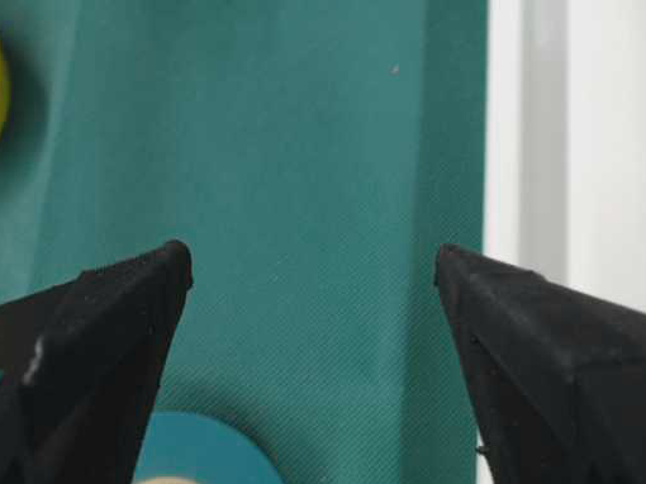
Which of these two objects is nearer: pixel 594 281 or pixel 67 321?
pixel 67 321

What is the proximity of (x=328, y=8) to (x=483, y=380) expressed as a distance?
189 millimetres

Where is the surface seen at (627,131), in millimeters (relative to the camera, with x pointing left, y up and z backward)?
(-107, 39, -287)

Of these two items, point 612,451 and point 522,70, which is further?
point 522,70

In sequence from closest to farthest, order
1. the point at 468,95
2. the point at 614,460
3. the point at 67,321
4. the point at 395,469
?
the point at 614,460 < the point at 67,321 < the point at 395,469 < the point at 468,95

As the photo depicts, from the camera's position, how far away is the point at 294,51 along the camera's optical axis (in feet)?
0.923

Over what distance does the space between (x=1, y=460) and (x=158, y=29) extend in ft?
0.719

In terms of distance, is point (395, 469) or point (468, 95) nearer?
point (395, 469)

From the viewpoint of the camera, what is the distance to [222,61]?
0.278m

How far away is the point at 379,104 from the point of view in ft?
0.919

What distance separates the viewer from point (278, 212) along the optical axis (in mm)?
269

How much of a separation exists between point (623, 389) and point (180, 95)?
21.5 cm

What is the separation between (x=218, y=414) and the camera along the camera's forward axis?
0.253 m

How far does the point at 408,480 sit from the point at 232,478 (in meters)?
0.056

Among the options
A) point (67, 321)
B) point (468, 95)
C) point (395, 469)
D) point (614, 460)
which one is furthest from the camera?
point (468, 95)

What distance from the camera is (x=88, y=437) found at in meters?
0.122

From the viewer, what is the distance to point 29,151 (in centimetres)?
26.4

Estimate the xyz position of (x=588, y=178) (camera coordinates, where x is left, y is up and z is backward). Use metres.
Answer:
(-0.091, 0.022, -0.281)

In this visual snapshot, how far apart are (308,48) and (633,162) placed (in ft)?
0.392

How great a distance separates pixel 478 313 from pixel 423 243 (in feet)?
0.475

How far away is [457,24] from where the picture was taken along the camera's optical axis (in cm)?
29.0

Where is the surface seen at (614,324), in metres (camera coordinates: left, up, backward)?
(-0.037, -0.010, -0.103)

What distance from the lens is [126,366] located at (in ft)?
0.420
